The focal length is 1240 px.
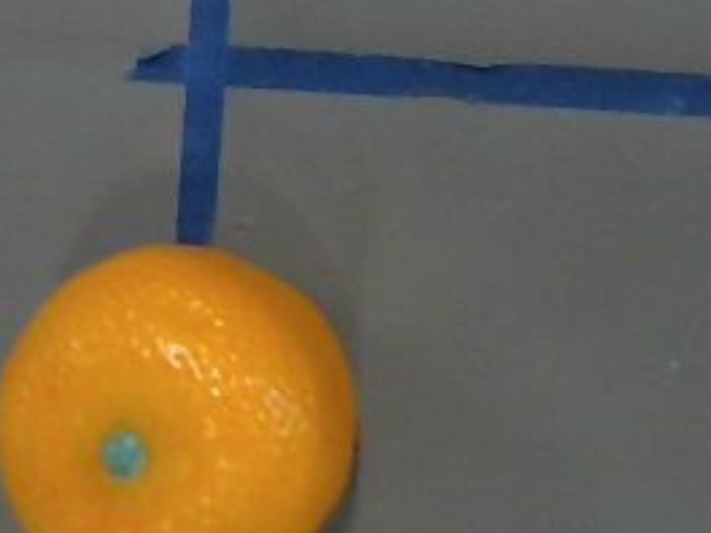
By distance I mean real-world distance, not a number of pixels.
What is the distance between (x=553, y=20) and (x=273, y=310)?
0.303 ft

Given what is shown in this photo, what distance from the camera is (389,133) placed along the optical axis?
0.295 meters

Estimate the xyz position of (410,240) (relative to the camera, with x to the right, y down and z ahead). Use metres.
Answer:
(0.013, -0.006, 0.295)

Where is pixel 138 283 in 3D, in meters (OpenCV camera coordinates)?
(-0.044, 0.003, 0.265)

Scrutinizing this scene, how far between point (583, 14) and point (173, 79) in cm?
10.0

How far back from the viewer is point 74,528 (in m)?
0.261

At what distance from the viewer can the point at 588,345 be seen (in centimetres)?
28.7

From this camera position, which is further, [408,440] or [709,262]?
[408,440]

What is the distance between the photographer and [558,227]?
286 mm

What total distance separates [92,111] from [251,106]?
4.0 cm

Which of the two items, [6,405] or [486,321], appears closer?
[6,405]

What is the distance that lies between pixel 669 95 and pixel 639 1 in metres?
0.023

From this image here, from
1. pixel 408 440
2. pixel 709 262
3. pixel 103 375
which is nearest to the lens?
pixel 103 375

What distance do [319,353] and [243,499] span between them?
0.036 meters

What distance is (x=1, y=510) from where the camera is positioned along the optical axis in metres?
0.327

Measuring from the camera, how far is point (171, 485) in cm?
25.3

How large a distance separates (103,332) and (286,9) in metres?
0.091

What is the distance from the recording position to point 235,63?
0.995 ft

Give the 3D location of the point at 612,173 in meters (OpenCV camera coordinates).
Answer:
(0.059, -0.021, 0.282)

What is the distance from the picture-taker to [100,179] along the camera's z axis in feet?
1.031

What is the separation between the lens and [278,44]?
300 mm

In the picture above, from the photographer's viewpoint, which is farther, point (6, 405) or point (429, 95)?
point (429, 95)

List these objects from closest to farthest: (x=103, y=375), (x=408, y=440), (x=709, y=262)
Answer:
(x=103, y=375), (x=709, y=262), (x=408, y=440)
